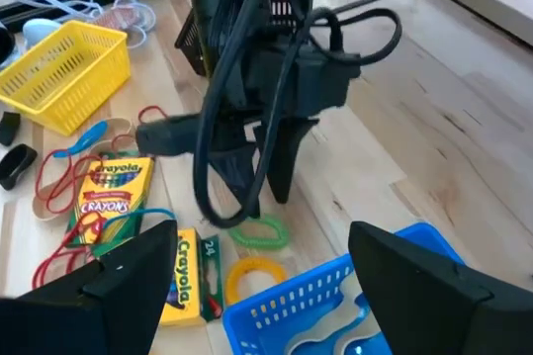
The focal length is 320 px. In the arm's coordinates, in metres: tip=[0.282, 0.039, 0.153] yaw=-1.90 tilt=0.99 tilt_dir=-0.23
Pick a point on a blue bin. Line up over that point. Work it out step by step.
Blue bin: at (285, 310)
Going straight down, the gripper lands at: (279, 331)
Offset right in the picture ~ 0.005 m
Offset up in the picture ~ 0.010 m
Picture right, in the arm's axes = (cos(yaw), sin(yaw)) = (cos(-1.90), sin(-1.90)) = (-0.323, -0.946)
Picture up, in the arm's axes = (-sin(yaw), cos(yaw)) = (0.946, -0.323)
Move = offset right * picture right + offset up * picture up = 0.005 * (-0.323, -0.946) + 0.010 * (0.946, -0.323) = (0.008, -0.008) m
Goal = tip + move = (0.282, 0.039) + (0.008, -0.008) = (0.290, 0.031) m
Length of the move = sqrt(0.008**2 + (-0.008)**2) = 0.011 m
Lined up already (within 0.02 m)? 0.011 < 0.02, so yes
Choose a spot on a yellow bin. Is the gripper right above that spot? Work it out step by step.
Yellow bin: at (80, 86)
Going straight down, the gripper lands at: (279, 331)
Offset right in the picture ~ -0.214 m
Offset up in the picture ~ 0.265 m
Picture right, in the arm's axes = (cos(yaw), sin(yaw)) = (cos(-1.90), sin(-1.90)) = (-0.323, -0.946)
Picture up, in the arm's axes = (-sin(yaw), cos(yaw)) = (0.946, -0.323)
Move = offset right * picture right + offset up * picture up = -0.214 * (-0.323, -0.946) + 0.265 * (0.946, -0.323) = (0.320, 0.117) m
Goal = tip + move = (0.282, 0.039) + (0.320, 0.117) = (0.602, 0.156) m
Length of the move = sqrt(0.320**2 + 0.117**2) = 0.341 m
Lined up (within 0.02 m)? 0.341 >= 0.02, so no
